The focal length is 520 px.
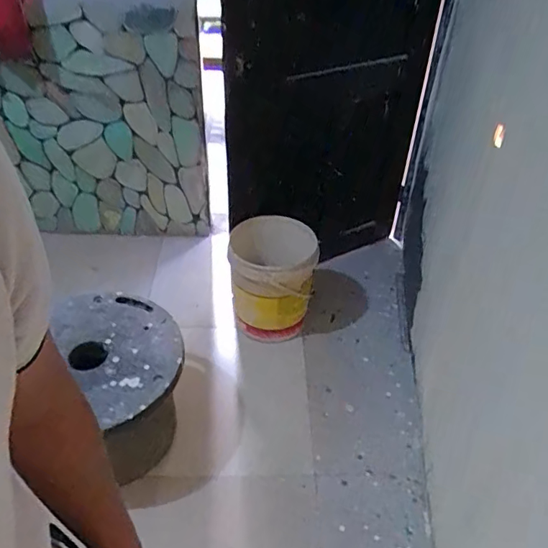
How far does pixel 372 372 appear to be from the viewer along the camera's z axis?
1.845 metres

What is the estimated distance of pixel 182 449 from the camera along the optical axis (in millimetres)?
1510

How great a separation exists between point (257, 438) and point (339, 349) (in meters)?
0.470

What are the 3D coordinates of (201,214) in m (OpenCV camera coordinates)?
(-0.318, -0.258, 2.248)

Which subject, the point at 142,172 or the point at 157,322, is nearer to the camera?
the point at 157,322

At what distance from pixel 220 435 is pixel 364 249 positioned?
1.151 m

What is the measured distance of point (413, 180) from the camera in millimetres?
2052

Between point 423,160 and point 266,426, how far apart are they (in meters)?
1.084

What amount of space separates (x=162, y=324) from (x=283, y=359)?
56.4 cm

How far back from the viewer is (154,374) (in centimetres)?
133.9

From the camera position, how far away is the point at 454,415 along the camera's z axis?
1849 millimetres

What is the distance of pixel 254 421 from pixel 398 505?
1.629ft

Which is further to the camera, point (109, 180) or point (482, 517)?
point (109, 180)

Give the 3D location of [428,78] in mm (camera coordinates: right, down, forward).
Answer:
(436, -551, 1451)

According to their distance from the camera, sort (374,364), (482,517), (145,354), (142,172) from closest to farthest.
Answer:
(145,354) → (482,517) → (374,364) → (142,172)

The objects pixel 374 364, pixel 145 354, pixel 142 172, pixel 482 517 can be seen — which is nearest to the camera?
pixel 145 354

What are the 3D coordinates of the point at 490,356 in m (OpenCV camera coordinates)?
(0.751, 0.285, 1.784)

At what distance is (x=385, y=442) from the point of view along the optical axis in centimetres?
161.0

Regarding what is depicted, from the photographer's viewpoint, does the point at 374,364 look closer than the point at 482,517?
No

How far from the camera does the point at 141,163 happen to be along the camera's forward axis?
2086 millimetres

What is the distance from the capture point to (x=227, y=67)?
1525 millimetres

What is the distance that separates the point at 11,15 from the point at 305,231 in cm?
122.9

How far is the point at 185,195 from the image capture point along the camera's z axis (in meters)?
2.190
